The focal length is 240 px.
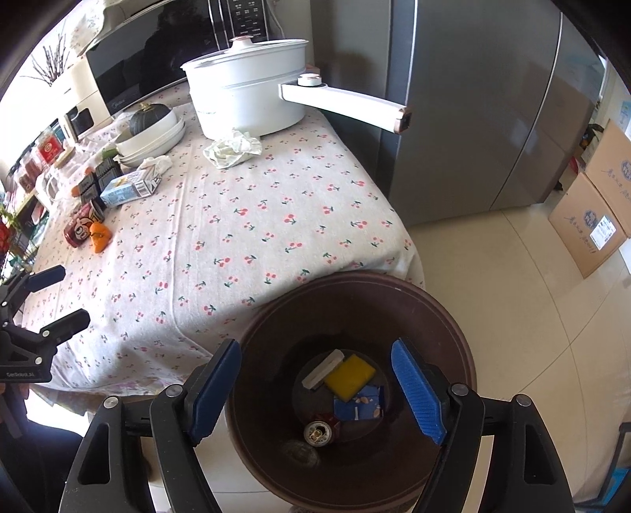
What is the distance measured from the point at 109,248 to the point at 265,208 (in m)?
0.266

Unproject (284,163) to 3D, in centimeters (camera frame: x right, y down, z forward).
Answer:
(-4.9, -17.1, 33.3)

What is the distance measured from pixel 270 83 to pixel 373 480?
565 mm

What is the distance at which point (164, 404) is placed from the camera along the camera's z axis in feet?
0.198

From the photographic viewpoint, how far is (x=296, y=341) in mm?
318

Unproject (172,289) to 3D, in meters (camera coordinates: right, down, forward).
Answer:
(-0.153, 0.013, 0.226)

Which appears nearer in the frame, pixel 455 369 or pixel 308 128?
pixel 455 369

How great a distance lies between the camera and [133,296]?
223 mm

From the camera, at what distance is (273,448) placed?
0.228m

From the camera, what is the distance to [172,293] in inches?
8.79

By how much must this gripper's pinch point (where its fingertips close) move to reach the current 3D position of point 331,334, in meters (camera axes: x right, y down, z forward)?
(0.021, 0.048, 0.226)

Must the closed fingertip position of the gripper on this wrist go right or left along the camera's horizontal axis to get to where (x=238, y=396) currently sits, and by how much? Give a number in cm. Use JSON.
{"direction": "left", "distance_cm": 8.0}

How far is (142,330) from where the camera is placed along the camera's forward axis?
203mm

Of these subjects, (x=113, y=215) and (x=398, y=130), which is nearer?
(x=398, y=130)

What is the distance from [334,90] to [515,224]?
30.98 inches

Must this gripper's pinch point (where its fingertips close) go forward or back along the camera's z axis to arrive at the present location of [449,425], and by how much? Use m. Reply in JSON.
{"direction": "back", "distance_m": 0.072}

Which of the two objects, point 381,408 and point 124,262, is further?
point 381,408

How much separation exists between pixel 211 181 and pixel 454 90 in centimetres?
42.9

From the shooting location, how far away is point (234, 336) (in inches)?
10.20

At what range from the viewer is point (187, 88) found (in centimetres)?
41.5

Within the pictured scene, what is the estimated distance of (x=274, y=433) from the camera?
26.2 centimetres

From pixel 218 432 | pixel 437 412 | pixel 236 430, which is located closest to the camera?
pixel 437 412

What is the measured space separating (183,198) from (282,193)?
6.05 inches

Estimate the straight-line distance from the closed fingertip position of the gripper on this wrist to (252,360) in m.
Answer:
0.149

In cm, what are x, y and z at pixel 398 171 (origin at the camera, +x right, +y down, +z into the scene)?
(15.8, -20.5, 41.7)

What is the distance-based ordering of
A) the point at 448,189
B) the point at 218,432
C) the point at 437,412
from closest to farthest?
the point at 437,412
the point at 218,432
the point at 448,189

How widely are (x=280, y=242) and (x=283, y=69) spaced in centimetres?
29.7
